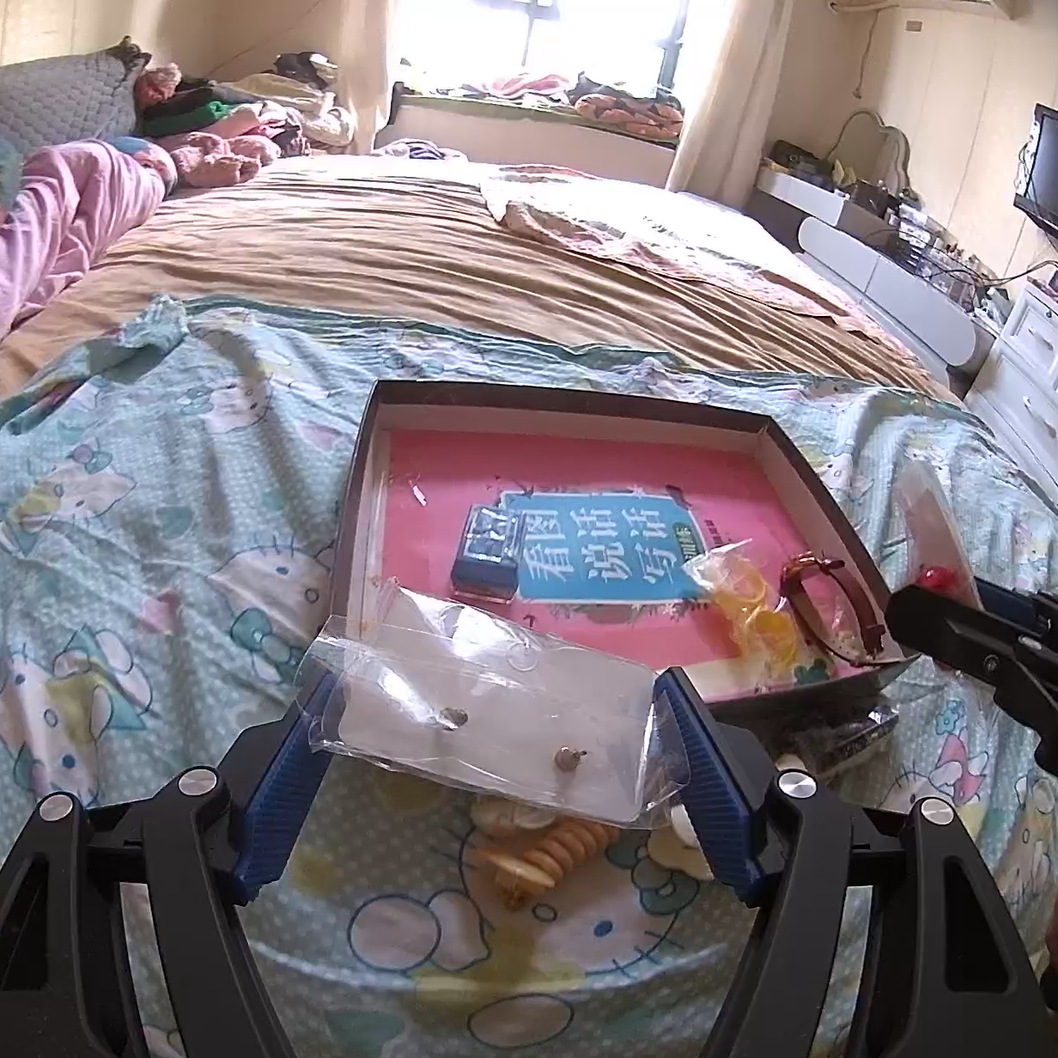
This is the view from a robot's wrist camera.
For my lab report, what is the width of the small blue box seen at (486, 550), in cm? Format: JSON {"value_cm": 2.7}
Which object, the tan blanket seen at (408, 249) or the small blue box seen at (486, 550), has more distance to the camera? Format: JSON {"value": "tan blanket"}
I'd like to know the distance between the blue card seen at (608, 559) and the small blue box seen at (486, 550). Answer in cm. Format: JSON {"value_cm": 7.7}
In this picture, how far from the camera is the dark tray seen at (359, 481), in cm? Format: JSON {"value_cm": 27.3}
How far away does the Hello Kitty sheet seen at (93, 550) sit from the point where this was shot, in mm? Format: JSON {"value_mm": 247}
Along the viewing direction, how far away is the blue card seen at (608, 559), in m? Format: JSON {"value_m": 0.288}
